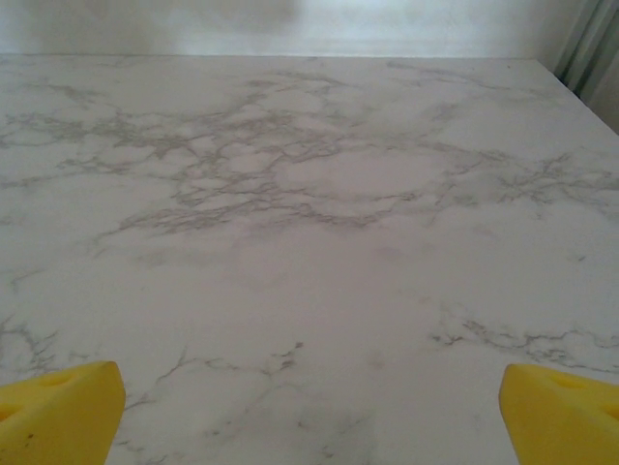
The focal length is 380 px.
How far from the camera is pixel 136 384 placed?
0.166 meters

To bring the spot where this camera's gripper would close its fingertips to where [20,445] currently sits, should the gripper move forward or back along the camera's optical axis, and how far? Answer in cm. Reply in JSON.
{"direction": "back", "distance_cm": 3.0}

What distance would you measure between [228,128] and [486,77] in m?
0.272

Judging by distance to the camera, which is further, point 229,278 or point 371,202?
point 371,202

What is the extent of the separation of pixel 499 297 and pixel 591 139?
8.18 inches

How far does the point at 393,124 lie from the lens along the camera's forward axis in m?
0.322

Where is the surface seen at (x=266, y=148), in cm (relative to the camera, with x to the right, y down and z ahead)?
(-3.3, -6.7, 29.3)

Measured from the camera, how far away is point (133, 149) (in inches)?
11.40

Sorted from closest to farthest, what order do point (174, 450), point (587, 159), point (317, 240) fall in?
point (174, 450) < point (317, 240) < point (587, 159)

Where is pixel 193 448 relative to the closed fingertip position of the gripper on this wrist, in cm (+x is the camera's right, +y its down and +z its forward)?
(-4.6, 4.8, 5.6)

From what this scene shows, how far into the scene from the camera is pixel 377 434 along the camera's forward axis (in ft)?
0.505

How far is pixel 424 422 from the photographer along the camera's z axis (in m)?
0.158

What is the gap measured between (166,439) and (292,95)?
296 millimetres

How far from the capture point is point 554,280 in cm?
21.0

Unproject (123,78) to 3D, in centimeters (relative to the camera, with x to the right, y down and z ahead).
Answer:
(-18.3, -15.4, 37.2)

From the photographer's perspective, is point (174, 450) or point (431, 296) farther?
point (431, 296)

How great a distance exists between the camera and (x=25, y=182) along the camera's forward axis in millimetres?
261

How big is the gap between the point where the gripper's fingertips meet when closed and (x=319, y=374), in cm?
8.2

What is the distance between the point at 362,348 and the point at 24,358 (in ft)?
0.512

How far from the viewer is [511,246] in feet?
0.747

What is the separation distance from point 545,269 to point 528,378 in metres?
0.159

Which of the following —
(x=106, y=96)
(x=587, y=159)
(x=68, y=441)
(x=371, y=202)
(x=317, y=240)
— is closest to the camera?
(x=68, y=441)

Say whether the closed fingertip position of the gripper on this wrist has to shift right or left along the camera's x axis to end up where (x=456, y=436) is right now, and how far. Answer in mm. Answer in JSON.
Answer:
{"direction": "right", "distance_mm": 59}

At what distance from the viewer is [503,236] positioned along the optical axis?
233 mm

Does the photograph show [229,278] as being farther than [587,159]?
No

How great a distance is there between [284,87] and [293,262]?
8.51 inches

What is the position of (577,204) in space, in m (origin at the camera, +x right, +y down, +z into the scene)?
(0.182, -0.021, 0.255)
